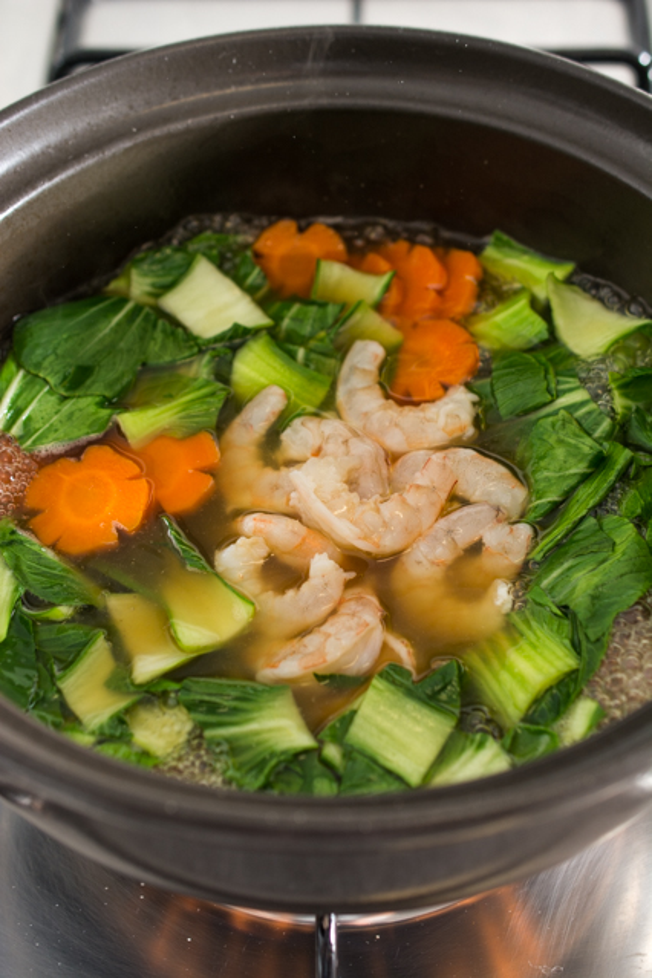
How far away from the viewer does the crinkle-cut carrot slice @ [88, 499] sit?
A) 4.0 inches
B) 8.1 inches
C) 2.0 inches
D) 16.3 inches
D) 16.3 inches
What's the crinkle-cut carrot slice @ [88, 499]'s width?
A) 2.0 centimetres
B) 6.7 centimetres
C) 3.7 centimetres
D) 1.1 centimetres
C) 3.7 centimetres
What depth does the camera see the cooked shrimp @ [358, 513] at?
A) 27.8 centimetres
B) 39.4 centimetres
B) 39.4 centimetres
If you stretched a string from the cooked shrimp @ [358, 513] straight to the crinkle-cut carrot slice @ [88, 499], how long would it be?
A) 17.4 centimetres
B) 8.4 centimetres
B) 8.4 centimetres
